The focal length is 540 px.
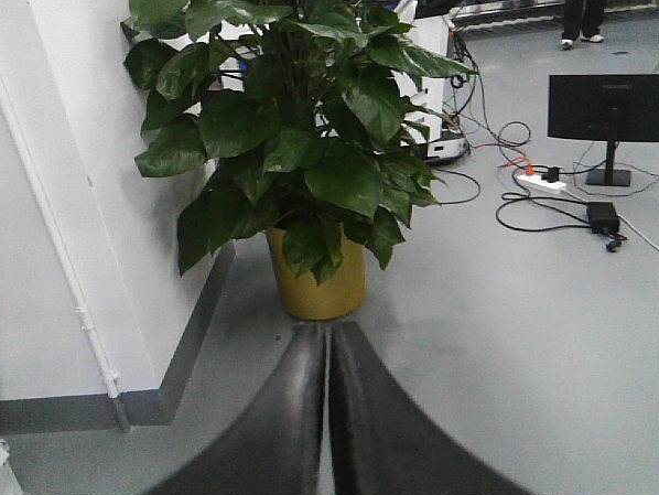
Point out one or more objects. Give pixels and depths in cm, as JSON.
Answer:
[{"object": "yellow pot", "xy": [324, 299], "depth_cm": 171.7}, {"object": "black monitor", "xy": [613, 106], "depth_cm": 232.6}, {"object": "power strip", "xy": [541, 181], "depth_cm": 257.7}]

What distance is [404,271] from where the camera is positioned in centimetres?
201.5

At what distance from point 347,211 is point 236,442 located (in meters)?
1.41

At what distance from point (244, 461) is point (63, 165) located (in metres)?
1.16

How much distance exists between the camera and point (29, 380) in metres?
1.34

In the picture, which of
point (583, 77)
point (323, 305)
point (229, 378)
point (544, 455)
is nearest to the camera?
point (544, 455)

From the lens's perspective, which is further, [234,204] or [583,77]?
[583,77]

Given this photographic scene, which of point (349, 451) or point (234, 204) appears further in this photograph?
point (234, 204)

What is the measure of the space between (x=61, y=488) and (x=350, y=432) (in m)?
1.47

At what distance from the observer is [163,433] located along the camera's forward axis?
1.41 m

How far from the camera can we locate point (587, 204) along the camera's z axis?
2.28 metres

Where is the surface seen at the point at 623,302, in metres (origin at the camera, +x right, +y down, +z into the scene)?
(0.915, 0.171, 1.721)

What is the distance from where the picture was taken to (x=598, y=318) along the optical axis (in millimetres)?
1666

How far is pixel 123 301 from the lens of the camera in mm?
1242

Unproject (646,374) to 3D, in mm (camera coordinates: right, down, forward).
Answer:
(820, 328, 1437)

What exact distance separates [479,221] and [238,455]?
2.36 m

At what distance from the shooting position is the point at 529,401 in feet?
4.57

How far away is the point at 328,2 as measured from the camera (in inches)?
52.59
